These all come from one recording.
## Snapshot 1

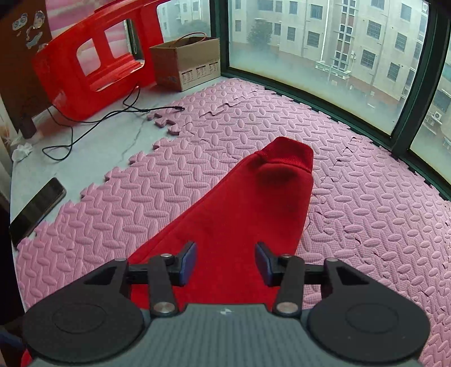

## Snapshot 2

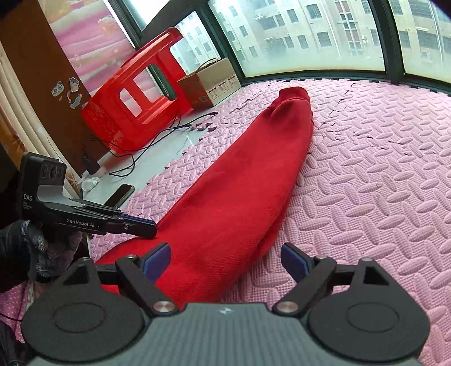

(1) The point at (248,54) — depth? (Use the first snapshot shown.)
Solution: 55.2 centimetres
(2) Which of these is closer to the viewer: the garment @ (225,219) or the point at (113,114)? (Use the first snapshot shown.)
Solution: The garment @ (225,219)
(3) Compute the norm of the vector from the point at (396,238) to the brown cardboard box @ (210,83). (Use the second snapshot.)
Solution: 71.8 centimetres
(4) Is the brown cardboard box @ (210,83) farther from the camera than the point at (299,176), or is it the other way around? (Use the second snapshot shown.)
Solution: The brown cardboard box @ (210,83)
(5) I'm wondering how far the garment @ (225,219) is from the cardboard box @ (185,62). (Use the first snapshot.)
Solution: 49.2 centimetres
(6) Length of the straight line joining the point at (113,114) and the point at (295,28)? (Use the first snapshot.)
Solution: 54.4 centimetres
